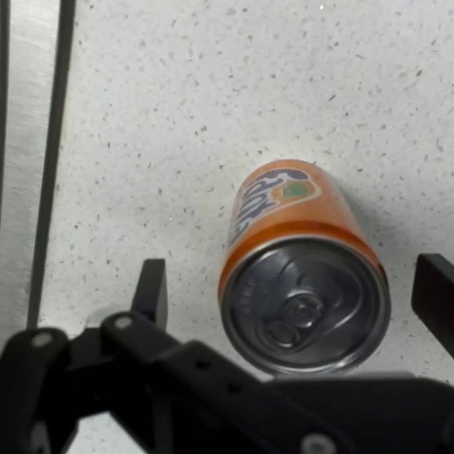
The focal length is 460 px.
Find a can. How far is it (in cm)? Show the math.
Location: (304, 292)
Edge pixels: (223, 267), (381, 264)
Size in pixels = √((381 − 223)² + (267 − 264)²) = 158 px
Actual size ≈ 5.0 cm
Distance = focal length × actual size ÷ size in pixels = 460 × 5.0 ÷ 158 = 14.6 cm
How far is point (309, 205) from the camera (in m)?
0.163
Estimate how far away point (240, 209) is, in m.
0.196
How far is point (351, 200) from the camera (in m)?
0.240
